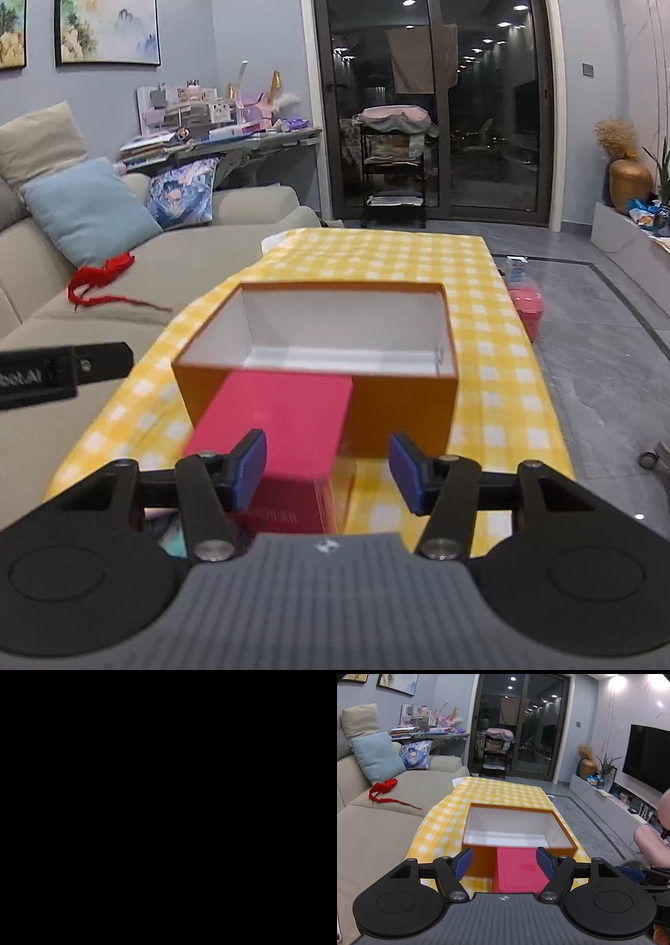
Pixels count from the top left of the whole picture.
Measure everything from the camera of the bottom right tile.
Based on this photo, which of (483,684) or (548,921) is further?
(483,684)

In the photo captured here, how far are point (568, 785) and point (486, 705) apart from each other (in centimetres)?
214.1

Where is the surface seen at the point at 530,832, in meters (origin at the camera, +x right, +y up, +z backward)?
(0.097, -0.069, -0.575)

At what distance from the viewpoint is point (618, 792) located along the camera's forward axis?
5.824 feet

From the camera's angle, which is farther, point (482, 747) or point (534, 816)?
point (482, 747)

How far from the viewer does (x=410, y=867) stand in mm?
79

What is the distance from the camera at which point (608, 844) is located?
1.28 m

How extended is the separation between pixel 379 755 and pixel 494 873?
44.06 inches

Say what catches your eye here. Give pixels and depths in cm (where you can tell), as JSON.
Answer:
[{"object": "orange box", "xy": [564, 852]}, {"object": "red cloth", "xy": [383, 788], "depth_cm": 66.5}, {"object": "beige sofa", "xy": [379, 820], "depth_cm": 50.7}, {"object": "yellow checked table", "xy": [495, 792], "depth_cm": 90.1}, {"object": "pink box", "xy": [520, 867], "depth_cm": 28.8}, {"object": "patterned cushion", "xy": [416, 754], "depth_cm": 115.3}]

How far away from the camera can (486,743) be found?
7.913 ft

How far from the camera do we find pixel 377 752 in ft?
2.50

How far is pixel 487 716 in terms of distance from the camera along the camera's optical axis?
2.34 metres

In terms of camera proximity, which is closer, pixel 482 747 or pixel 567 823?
pixel 567 823

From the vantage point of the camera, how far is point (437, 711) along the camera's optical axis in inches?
80.12

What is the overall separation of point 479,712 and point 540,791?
2.13 metres

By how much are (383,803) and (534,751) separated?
268.3cm

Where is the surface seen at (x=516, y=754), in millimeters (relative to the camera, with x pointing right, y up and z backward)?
(212, 1062, -2651)

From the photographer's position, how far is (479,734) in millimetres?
2483
